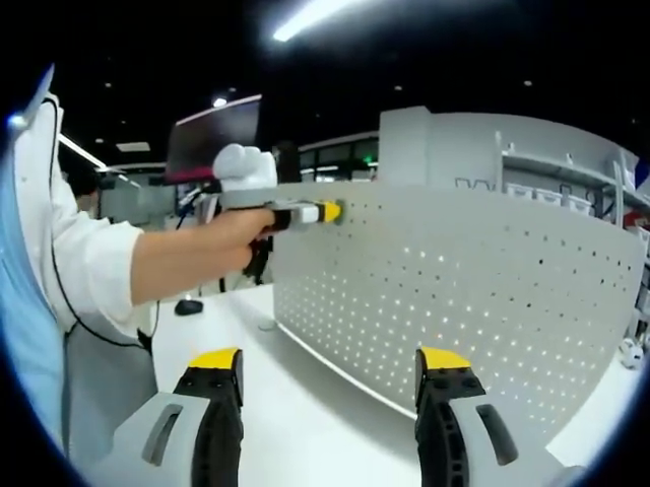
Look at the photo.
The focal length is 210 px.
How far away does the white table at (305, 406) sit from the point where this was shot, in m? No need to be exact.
0.30 meters.
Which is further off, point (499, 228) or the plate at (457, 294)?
The plate at (457, 294).
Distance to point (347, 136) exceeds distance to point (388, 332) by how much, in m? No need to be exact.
3.53 meters.
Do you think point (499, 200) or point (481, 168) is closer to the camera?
Point (499, 200).
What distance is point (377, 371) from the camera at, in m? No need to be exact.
0.33 meters.
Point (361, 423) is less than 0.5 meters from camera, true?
Yes.
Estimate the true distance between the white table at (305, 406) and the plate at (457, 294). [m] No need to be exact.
0.31 meters.
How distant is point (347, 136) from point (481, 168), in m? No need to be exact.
2.70 meters.
